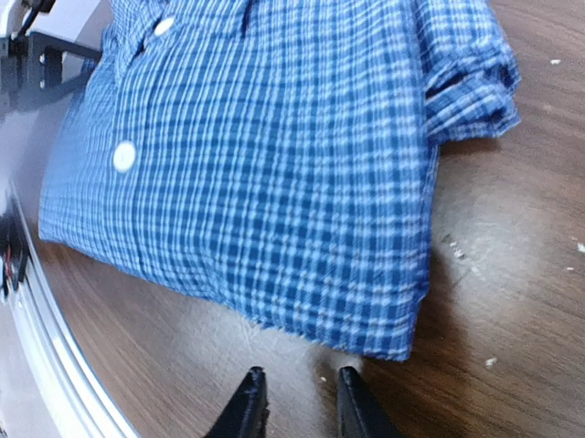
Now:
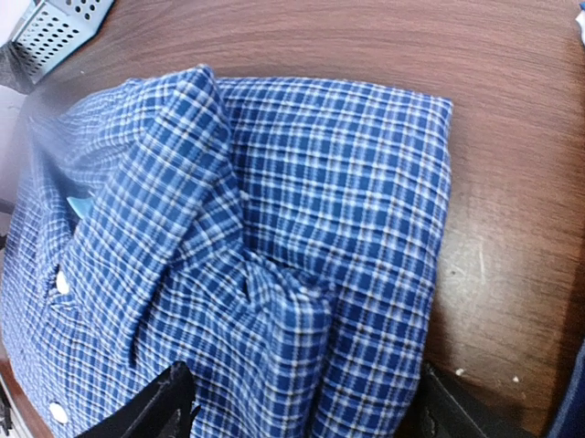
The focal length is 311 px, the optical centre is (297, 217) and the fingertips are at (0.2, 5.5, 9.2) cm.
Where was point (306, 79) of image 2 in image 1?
out of view
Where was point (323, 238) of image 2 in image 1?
out of view
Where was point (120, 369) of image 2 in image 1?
[229, 39]
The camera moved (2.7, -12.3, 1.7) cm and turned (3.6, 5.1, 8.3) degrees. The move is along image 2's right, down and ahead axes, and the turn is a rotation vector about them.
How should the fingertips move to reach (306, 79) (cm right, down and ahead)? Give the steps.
Same point in image 1: out of view, so can't triangulate
Depth ≈ 10.9 cm
Right of the camera ≈ 0.4 cm
Down from the camera ≈ -5.2 cm
From the fingertips = (right, down, depth) - fingertips = (0.4, -5.2, 10.9) - (0.2, 5.5, 9.2) = (0.2, -10.7, 1.7) cm
Between the fingers? no
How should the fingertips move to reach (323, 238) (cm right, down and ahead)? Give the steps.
Same point in image 1: out of view, so can't triangulate
Depth ≈ 8.9 cm
Right of the camera = (x - centre x) × depth / focal length = (323 - 297) × 8.9 / 311 = 0.7 cm
Down from the camera = (y - centre y) × depth / focal length = (238 - 217) × 8.9 / 311 = 0.6 cm
From the fingertips = (right, down, depth) - fingertips = (0.7, 0.6, 8.9) - (0.2, 5.5, 9.2) = (0.5, -4.9, -0.3) cm
Between the fingers? no
